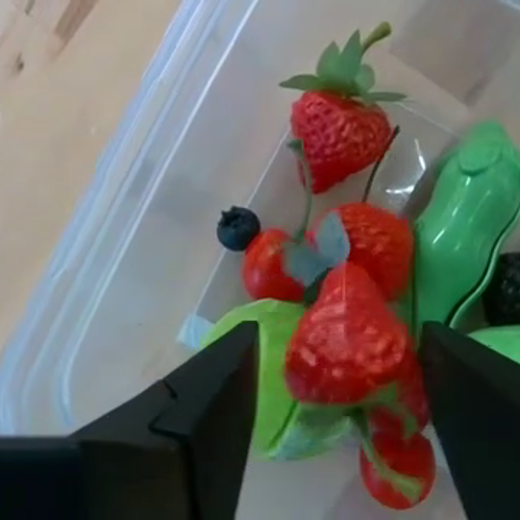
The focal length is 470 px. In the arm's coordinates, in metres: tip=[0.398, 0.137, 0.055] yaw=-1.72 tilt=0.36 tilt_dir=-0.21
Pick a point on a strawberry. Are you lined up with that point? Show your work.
Strawberry: pixel (345, 340)
Where the gripper would land: (350, 345)
Error right in the picture ≈ -0.002 m
Error up in the picture ≈ 0.003 m
Picture right, in the arm's axes = (cos(yaw), sin(yaw)) = (cos(-1.72), sin(-1.72)) = (-0.149, -0.989)
Picture up, in the arm's axes = (-sin(yaw), cos(yaw)) = (0.989, -0.149)
Move = error right × picture right + error up × picture up = -0.002 × (-0.149, -0.989) + 0.003 × (0.989, -0.149) = (0.003, 0.002) m
Goal = tip + move = (0.398, 0.137) + (0.003, 0.002) = (0.401, 0.139) m
Length of the move = √(0.003² + 0.002²) = 0.004 m
Lined up (within 0.02 m)? 0.004 < 0.02, so yes
